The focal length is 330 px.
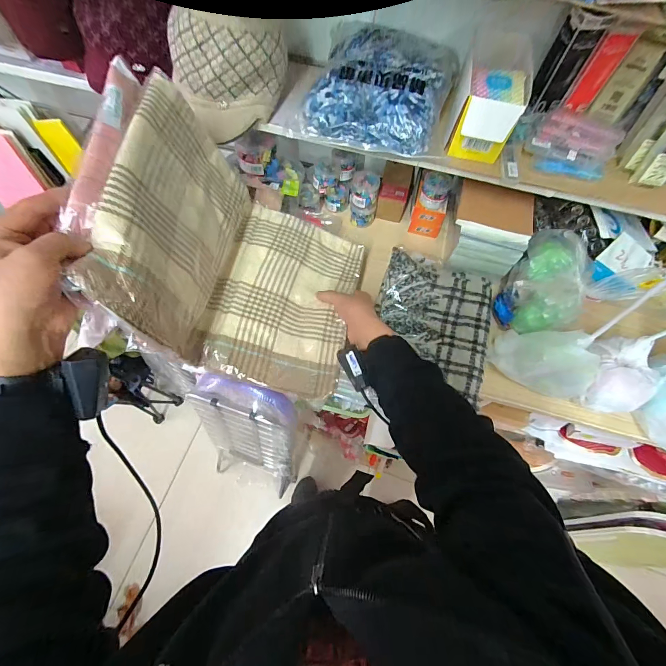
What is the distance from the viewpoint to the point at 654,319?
26.51 inches

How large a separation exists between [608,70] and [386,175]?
1.364 feet

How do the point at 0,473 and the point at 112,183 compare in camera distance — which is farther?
the point at 112,183

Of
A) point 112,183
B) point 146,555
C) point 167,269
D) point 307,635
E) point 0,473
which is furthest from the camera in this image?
point 146,555

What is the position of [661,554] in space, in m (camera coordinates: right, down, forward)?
(1.466, 0.991, 1.469)

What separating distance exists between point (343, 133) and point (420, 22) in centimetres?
28.8

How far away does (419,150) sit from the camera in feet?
1.85

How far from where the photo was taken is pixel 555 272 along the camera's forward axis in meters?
0.59

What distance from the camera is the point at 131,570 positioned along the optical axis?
4.300 ft

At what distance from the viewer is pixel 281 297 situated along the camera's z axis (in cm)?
60.3

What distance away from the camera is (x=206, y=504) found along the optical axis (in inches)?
57.64

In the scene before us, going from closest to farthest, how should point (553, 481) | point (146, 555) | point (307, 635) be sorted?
1. point (307, 635)
2. point (553, 481)
3. point (146, 555)

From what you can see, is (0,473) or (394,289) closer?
(0,473)

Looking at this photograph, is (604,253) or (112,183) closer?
(112,183)

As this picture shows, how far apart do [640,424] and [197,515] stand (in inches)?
61.35

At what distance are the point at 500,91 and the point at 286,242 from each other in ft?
1.38

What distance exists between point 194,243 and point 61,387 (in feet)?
0.83

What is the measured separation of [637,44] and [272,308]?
0.71 meters

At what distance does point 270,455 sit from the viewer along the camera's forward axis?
108.1 centimetres

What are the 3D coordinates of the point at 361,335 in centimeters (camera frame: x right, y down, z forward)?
(4.6, 0.5, 53.2)

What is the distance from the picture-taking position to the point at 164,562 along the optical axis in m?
1.32

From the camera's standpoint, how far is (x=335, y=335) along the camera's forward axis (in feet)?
1.94

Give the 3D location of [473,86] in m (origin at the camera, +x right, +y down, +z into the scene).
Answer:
(0.217, -0.381, 0.508)
